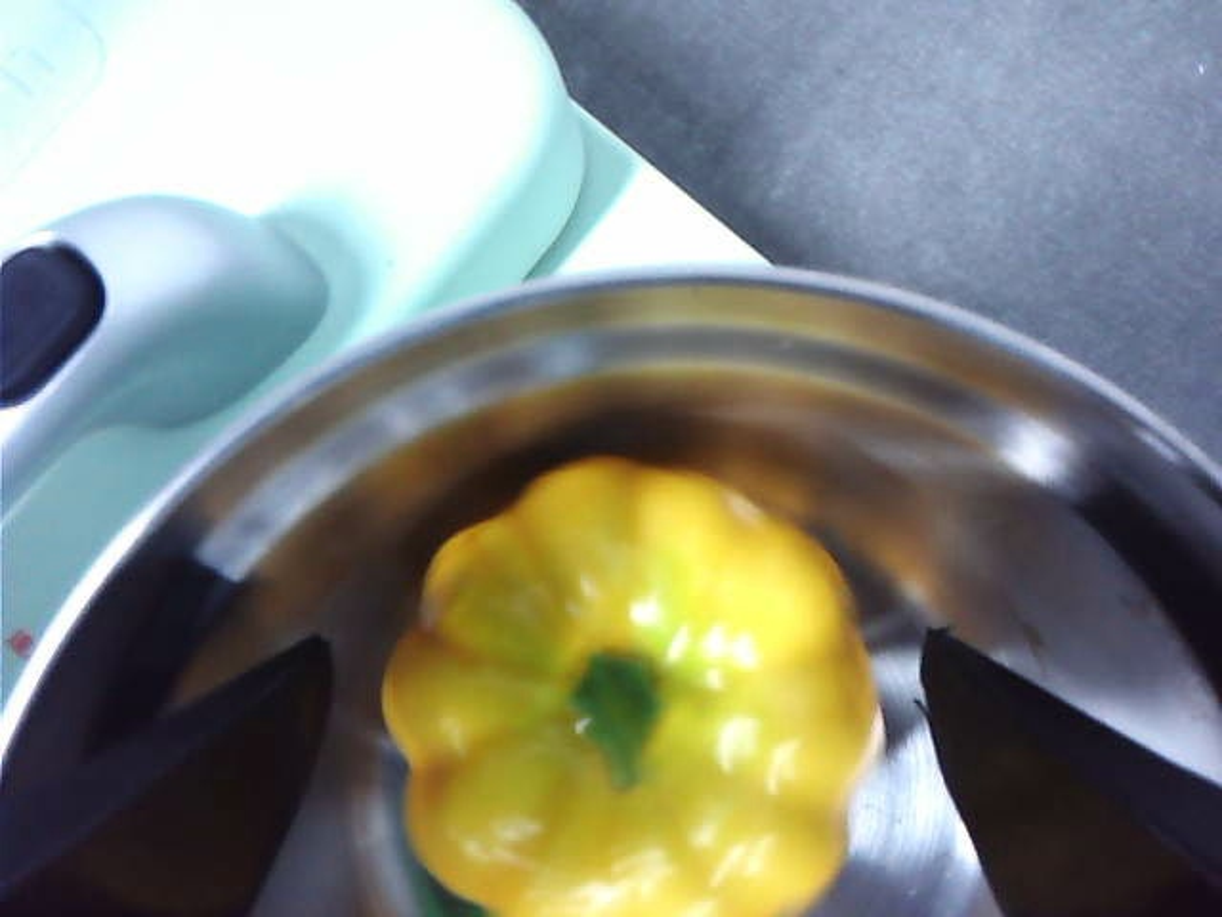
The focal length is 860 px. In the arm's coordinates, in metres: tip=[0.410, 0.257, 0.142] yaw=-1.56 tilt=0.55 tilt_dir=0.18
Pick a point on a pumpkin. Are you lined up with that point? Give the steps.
Pumpkin: at (631, 694)
Spot straight below the gripper: (632, 662)
Gap right in the image ≈ 0.000 m
Gap up in the image ≈ -0.004 m
Image right, in the arm's axes = (cos(yaw), sin(yaw)) = (cos(-1.56), sin(-1.56)) = (0.011, -1.000)
Image up, in the arm's axes = (-sin(yaw), cos(yaw)) = (1.000, 0.011)
Move = gap right × image right + gap up × image up = 0.000 × (0.011, -1.000) + (-0.004) × (1.000, 0.011) = (-0.004, 0.000) m
New position = tip + move = (0.410, 0.257) + (-0.004, 0.000) = (0.406, 0.257) m
Length of the move = √((-0.004)² + 0.000²) = 0.004 m
Lined up (within 0.02 m)? 0.004 < 0.02, so yes
